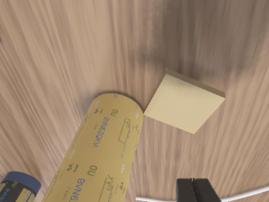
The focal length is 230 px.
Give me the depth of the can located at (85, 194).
I'd estimate 144 millimeters.
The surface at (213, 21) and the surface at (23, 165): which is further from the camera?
Probably the surface at (23, 165).
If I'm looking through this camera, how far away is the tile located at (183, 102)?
Its depth is about 194 millimeters.
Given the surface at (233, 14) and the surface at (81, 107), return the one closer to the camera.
The nearer one is the surface at (233, 14).
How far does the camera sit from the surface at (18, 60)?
It's 212 millimeters away.
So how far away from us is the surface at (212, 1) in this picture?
The camera is 139 millimeters from the surface at (212, 1).
